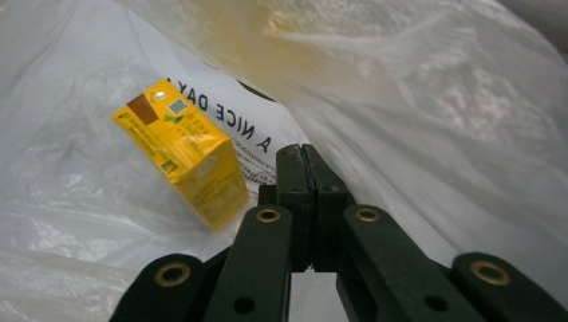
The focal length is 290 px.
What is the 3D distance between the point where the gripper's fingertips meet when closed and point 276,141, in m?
0.154

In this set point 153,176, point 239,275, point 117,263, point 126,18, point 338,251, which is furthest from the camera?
point 126,18

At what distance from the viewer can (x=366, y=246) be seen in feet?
0.205

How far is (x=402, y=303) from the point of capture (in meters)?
0.048

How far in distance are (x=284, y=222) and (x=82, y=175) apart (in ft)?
0.896

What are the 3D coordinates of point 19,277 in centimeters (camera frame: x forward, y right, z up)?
(22.9, -20.8, -9.2)

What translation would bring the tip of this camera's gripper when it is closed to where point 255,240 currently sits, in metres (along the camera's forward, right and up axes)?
(-0.049, -0.015, -0.011)

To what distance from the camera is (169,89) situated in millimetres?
176

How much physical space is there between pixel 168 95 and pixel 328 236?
0.453ft

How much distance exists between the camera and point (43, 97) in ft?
1.031

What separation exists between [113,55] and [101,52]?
0.056ft

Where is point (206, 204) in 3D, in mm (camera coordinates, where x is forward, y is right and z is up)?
(193, -51, -29)

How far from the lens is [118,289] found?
0.731ft

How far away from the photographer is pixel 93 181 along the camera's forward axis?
0.871ft

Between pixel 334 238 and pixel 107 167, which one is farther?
pixel 107 167

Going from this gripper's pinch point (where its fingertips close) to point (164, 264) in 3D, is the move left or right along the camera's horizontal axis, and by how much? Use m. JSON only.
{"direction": "left", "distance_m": 0.032}

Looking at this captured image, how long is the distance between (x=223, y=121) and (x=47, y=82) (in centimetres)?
21.7

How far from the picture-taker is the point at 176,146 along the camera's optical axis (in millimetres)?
158

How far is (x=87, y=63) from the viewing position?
0.338 metres

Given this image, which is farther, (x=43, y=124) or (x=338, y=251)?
(x=43, y=124)

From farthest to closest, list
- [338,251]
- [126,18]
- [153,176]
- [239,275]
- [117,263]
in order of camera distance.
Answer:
[126,18], [153,176], [117,263], [338,251], [239,275]

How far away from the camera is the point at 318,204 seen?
0.080 metres

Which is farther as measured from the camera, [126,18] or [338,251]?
[126,18]

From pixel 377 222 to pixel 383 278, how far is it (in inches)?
0.76

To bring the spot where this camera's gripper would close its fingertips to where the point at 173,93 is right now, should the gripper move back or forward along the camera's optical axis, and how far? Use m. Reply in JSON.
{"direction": "forward", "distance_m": 0.062}

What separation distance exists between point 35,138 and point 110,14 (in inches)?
7.66

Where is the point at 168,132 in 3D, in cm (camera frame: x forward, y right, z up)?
(16.2, -6.4, 1.6)
